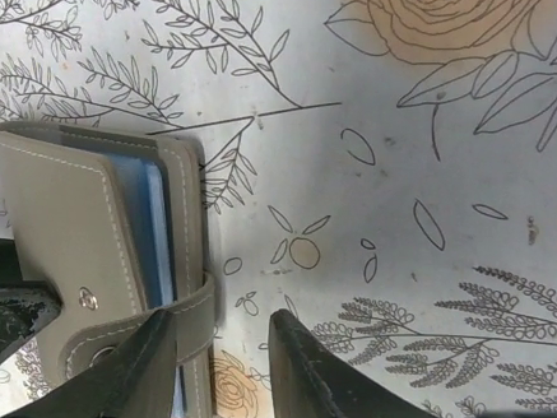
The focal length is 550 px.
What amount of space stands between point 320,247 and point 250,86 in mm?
46

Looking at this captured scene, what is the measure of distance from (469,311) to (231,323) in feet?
0.240

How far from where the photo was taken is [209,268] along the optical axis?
0.172 m

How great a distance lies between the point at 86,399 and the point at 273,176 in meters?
0.084

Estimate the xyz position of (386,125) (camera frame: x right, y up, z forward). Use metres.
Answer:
(0.024, 0.019, 0.131)

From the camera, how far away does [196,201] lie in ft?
0.519

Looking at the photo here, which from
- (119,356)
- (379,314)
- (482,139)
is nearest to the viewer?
(119,356)

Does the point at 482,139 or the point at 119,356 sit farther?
the point at 482,139

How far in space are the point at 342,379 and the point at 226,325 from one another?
89 mm

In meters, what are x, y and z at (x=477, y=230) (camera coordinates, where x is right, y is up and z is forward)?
(0.044, -0.005, 0.128)

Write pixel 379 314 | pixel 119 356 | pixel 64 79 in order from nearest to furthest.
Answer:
pixel 119 356 → pixel 379 314 → pixel 64 79

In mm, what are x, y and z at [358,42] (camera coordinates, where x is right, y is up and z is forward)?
(17, 37, 128)

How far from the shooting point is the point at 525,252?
12.4 centimetres

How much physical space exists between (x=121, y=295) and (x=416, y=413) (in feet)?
0.356

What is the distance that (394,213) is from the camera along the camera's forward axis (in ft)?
0.447

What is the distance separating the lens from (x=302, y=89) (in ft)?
0.454

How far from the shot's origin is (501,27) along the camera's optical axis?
11.4 centimetres

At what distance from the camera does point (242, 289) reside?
167 millimetres

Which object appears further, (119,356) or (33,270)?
(33,270)

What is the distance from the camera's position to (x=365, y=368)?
154 mm

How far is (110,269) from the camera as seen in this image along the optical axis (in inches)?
6.35

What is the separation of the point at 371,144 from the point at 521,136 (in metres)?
0.032

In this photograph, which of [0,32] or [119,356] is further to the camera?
[0,32]
